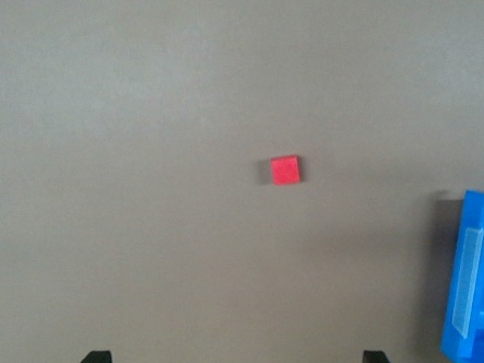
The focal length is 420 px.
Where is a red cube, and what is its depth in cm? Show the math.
Position in the image: (285, 165)
Endpoints: (284, 157), (286, 184)
Apparent size = sqrt((286 - 284)**2 + (184 - 157)**2) = 27 px
True size ~ 3.7 cm
Depth = focal length * true size / apparent size = 420 * 3.7 / 27 = 57.6 cm
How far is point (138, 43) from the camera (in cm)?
56.7
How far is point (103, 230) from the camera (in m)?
0.62
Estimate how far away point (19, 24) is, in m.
0.56
